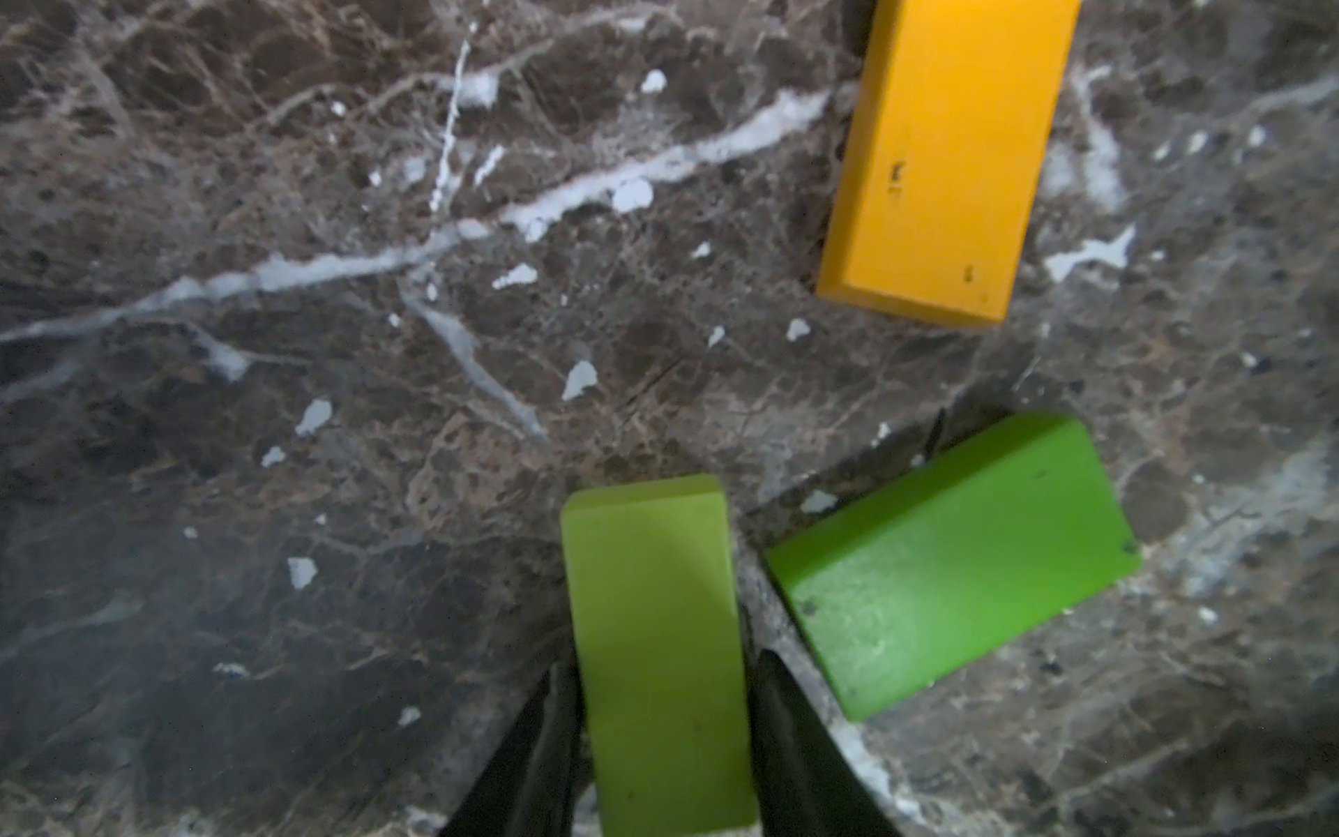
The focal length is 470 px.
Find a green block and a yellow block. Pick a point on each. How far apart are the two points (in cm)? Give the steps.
Green block: at (997, 536), depth ≈ 8.3 cm
Yellow block: at (964, 62), depth ≈ 7.8 cm
Gap across the image ≈ 7.6 cm
Depth gap = 8.3 - 7.8 = 0.5 cm
Distance = sqrt(gap across the image^2 + depth gap^2) = sqrt(7.6^2 + 0.5^2) = 7.6 cm
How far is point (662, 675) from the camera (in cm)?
8.5
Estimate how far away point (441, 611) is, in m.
0.099
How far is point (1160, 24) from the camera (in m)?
0.091
